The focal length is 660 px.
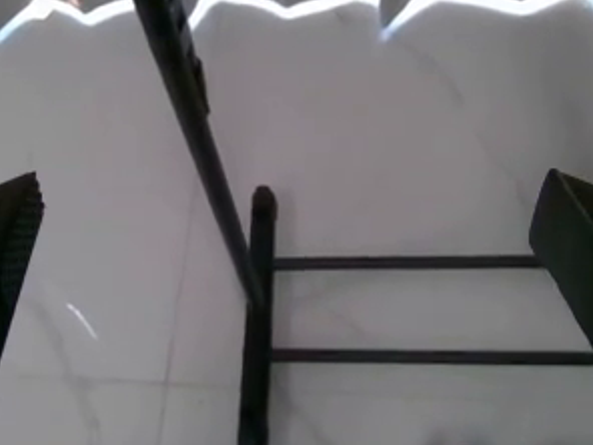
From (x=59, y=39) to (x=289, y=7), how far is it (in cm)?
44.9

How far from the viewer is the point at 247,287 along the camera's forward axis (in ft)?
2.827

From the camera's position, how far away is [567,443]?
873 mm

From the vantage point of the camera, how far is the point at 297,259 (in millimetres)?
1005

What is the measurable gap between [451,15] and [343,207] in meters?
0.432

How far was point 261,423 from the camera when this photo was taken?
0.878 metres

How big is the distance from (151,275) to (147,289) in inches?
0.92

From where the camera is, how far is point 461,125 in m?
1.097

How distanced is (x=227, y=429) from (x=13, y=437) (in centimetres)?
31.4

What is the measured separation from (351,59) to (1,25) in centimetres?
68.9

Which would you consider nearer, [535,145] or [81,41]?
[535,145]

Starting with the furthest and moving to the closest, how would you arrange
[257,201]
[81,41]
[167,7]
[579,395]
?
1. [81,41]
2. [257,201]
3. [579,395]
4. [167,7]

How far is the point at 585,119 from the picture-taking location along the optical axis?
3.571ft

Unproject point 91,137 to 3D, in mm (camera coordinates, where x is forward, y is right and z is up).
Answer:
(1128, -364, 151)

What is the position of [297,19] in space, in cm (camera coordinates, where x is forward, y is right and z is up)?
(121.3, 0.0, 37.9)

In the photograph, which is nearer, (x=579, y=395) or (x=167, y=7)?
(x=167, y=7)

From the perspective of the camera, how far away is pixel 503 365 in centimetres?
91.9

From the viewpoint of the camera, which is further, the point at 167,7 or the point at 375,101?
the point at 375,101

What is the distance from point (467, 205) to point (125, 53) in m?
0.676

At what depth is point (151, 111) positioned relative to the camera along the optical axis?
1.144 metres

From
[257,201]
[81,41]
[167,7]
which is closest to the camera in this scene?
[167,7]

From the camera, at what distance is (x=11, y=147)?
1.129 m

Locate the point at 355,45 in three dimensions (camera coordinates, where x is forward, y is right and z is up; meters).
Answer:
(1.178, 0.103, 0.318)
